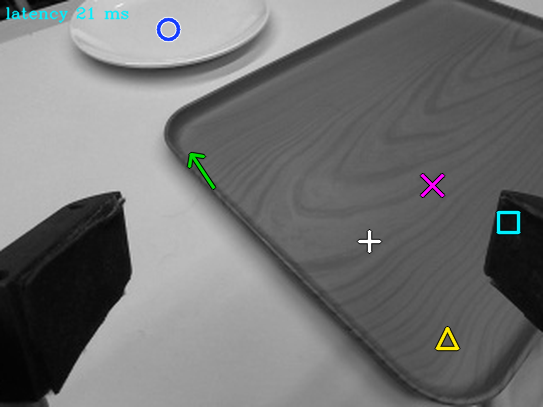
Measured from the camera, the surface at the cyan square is 8.4 cm away.
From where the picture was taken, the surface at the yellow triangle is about 18.6 cm away.
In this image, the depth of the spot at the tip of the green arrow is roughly 27.0 cm.
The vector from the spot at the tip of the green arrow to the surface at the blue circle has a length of 18.4 cm.
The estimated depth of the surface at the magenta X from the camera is 24.6 cm.
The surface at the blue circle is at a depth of 37.8 cm.
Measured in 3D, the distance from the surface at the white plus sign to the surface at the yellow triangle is 6.6 cm.
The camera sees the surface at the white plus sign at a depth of 22.1 cm.
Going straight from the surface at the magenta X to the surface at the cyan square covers 17.1 cm.
